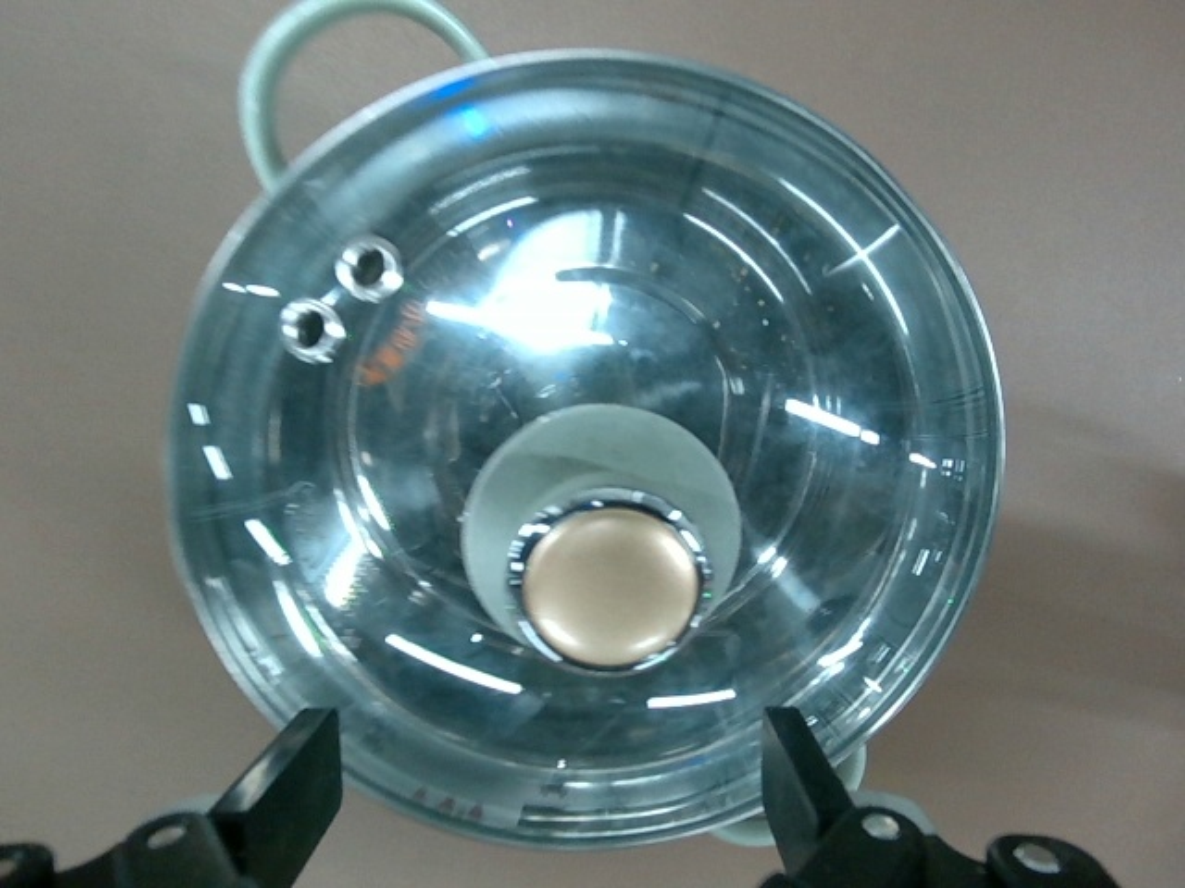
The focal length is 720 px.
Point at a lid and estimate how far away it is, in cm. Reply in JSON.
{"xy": [541, 239], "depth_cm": 22.7}
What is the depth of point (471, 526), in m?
0.18
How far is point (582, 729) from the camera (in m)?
0.26
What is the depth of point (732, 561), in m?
0.19
